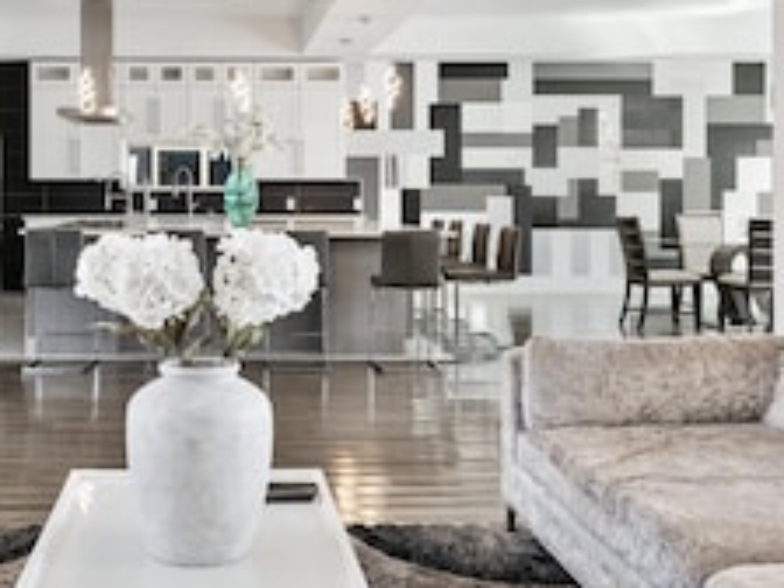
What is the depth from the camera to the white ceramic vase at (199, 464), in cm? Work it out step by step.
Edge pixels: (199, 362), (199, 568)
Physical size across the view ≈ 39.0 cm
Size in pixels = 568 − 362 = 206 px
Focal length ≈ 1210 px
Distance = focal length × physical size ÷ size in pixels = 1210 × 39.0 ÷ 206 = 229.1 cm
